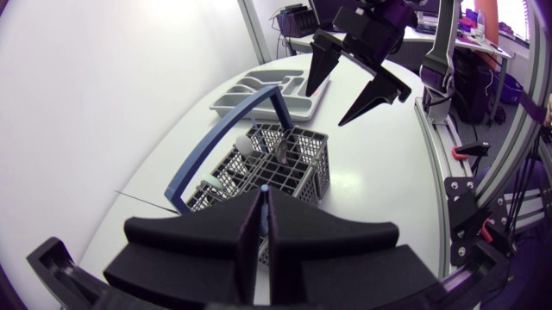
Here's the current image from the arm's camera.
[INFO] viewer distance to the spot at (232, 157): 32.9 cm
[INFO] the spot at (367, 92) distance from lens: 20.8 cm
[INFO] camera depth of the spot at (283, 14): 123.9 cm
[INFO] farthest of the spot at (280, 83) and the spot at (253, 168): The spot at (280, 83)
